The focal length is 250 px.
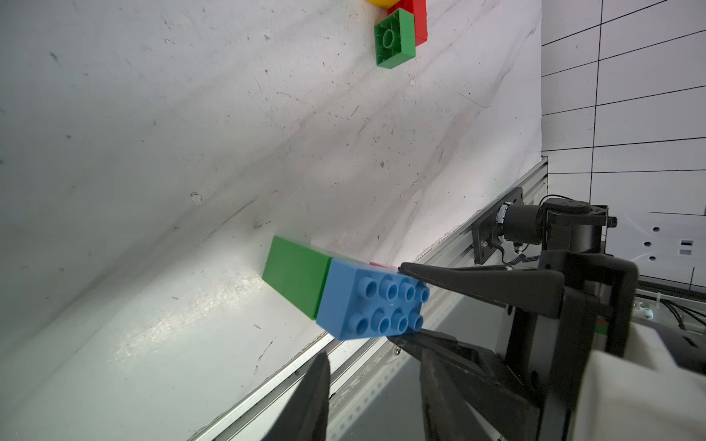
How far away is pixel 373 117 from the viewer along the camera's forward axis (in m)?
0.239

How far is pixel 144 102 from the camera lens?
0.432 ft

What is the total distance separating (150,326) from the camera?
143 millimetres

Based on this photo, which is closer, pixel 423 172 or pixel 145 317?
pixel 145 317

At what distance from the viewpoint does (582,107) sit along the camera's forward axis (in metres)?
0.536

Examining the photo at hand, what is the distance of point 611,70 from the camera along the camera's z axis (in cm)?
48.6

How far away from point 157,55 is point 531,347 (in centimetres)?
25.5

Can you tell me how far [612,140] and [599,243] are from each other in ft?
1.090

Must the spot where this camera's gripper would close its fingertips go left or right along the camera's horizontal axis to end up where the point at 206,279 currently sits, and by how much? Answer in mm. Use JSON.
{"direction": "left", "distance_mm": 102}

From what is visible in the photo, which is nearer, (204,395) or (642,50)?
(204,395)

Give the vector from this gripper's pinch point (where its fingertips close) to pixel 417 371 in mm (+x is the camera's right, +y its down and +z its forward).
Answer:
(69, 136, 235)

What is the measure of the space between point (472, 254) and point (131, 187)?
418mm

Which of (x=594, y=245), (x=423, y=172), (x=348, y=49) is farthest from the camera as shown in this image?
(x=594, y=245)

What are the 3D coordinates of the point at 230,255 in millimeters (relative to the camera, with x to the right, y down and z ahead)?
(-91, 21, 167)

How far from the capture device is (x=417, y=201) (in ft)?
0.982

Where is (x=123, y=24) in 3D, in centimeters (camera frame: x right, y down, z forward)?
(-12.1, -9.2, 12.4)

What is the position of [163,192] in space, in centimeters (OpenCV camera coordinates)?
(-11.4, -1.6, 14.1)

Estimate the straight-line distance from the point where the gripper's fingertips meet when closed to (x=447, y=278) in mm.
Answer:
68

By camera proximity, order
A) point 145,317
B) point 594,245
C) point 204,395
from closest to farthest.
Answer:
1. point 145,317
2. point 204,395
3. point 594,245

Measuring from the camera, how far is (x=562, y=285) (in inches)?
4.53

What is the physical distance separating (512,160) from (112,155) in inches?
21.99

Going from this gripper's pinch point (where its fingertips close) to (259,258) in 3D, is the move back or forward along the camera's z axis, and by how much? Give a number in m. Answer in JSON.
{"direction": "forward", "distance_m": 0.085}

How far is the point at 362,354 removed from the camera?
0.262 meters

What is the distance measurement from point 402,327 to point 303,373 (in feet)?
0.249

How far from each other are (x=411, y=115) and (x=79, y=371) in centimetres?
30.6

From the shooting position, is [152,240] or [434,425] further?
[152,240]

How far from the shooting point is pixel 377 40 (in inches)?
9.08
